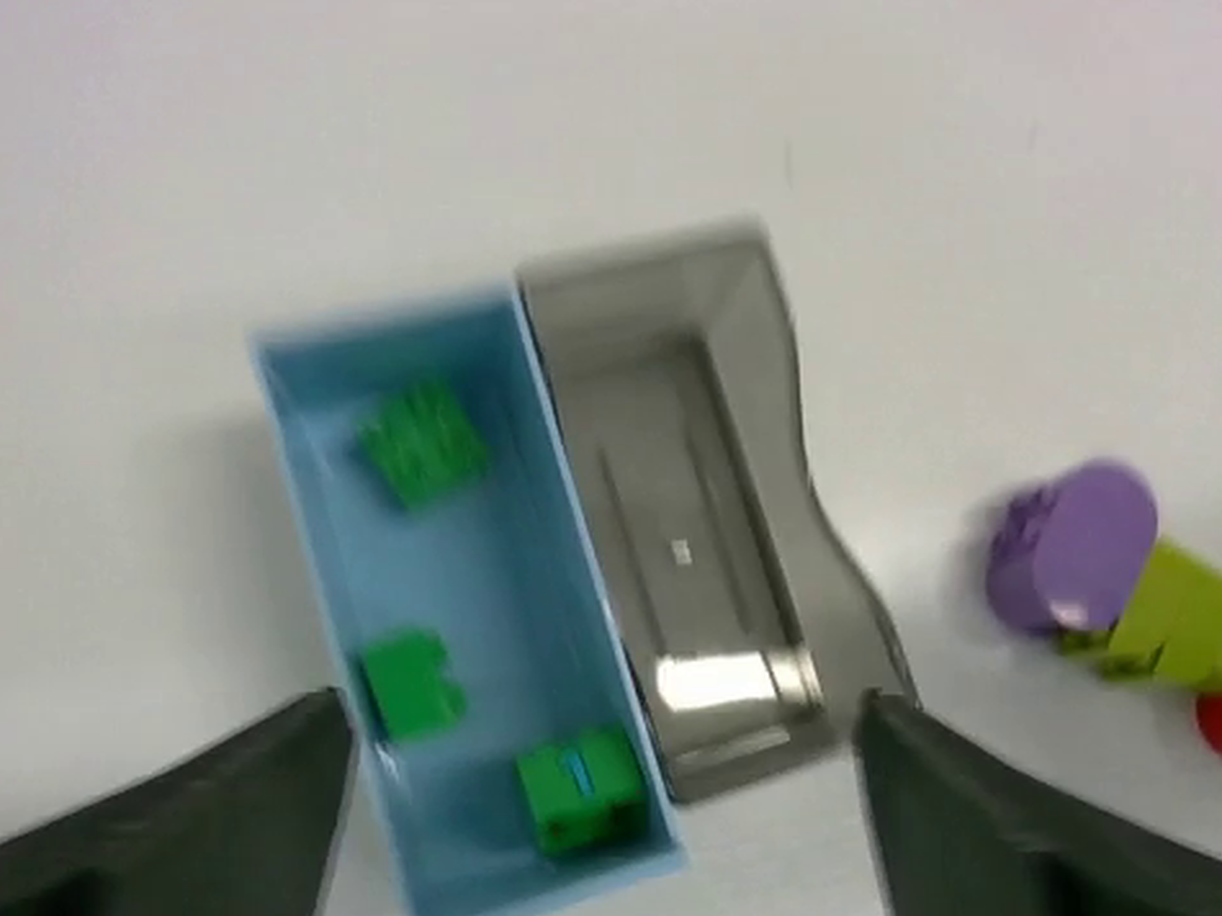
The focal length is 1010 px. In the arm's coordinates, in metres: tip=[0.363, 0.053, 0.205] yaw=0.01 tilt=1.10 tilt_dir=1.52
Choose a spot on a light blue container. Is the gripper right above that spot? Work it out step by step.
Light blue container: at (490, 569)
Spot straight below the gripper: (554, 768)
Offset right in the image ≈ -0.020 m
Offset up in the image ≈ 0.069 m
Image right, in the arm's axes = (cos(yaw), sin(yaw)) = (cos(0.01), sin(0.01)) = (1.000, 0.010)
Image up, in the arm's axes = (-sin(yaw), cos(yaw)) = (-0.010, 1.000)
Move = offset right * image right + offset up * image up = -0.020 * (1.000, 0.010) + 0.069 * (-0.010, 1.000) = (-0.021, 0.069) m
Target = tip + move = (0.363, 0.053) + (-0.021, 0.069) = (0.342, 0.122) m
Distance to move = sqrt((-0.021)^2 + 0.069^2) = 0.072 m
Lined up (within 0.02 m)? 0.072 >= 0.02, so no
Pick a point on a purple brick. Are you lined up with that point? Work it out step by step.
Purple brick: at (1074, 539)
Spot straight below the gripper: (554, 768)
Offset right in the image ≈ 0.179 m
Offset up in the image ≈ 0.079 m
Image right, in the arm's axes = (cos(yaw), sin(yaw)) = (cos(0.01), sin(0.01)) = (1.000, 0.010)
Image up, in the arm's axes = (-sin(yaw), cos(yaw)) = (-0.010, 1.000)
Move = offset right * image right + offset up * image up = 0.179 * (1.000, 0.010) + 0.079 * (-0.010, 1.000) = (0.178, 0.081) m
Target = tip + move = (0.363, 0.053) + (0.178, 0.081) = (0.541, 0.134) m
Distance to move = sqrt(0.178^2 + 0.081^2) = 0.196 m
Lined up (within 0.02 m)? 0.196 >= 0.02, so no
